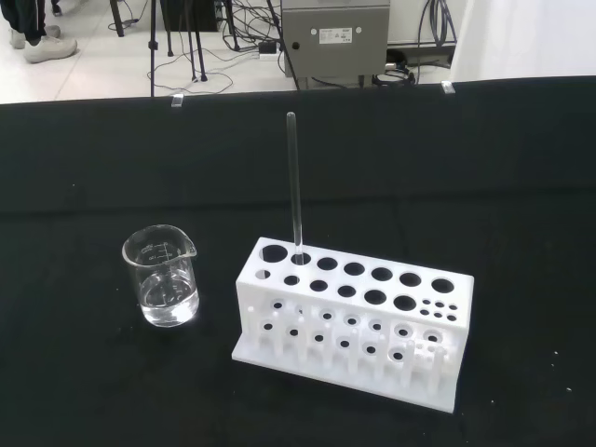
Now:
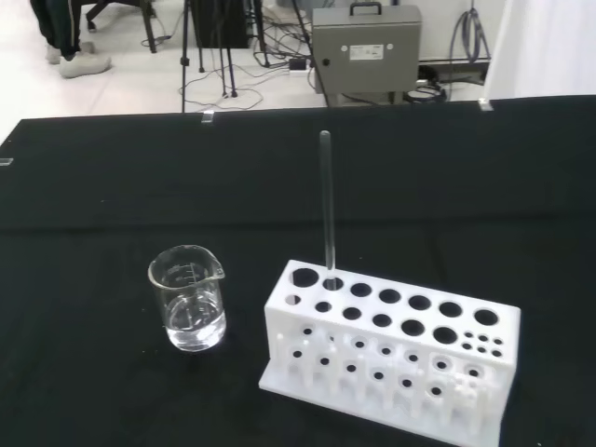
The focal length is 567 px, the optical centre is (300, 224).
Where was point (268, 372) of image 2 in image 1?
[240, 344]
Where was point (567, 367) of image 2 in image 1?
[519, 331]
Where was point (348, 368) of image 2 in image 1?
[316, 338]
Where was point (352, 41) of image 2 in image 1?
[321, 24]
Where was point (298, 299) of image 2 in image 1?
[268, 273]
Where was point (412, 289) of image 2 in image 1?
[374, 261]
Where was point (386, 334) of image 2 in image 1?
[350, 304]
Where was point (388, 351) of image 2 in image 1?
[354, 321]
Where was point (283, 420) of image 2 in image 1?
[255, 388]
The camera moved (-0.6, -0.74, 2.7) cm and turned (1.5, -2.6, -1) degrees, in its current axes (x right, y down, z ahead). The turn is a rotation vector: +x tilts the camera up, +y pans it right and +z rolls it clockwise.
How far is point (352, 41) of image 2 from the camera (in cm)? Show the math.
Same point in image 1: (321, 24)
Lens distortion: small
Corrected for the turn = (321, 24) rotated by (-1.5, 2.6, 1) degrees = (350, 41)
Shift in x = 350 - 352 = -2 px, too small to triangulate
Estimated depth: about 239.4 cm
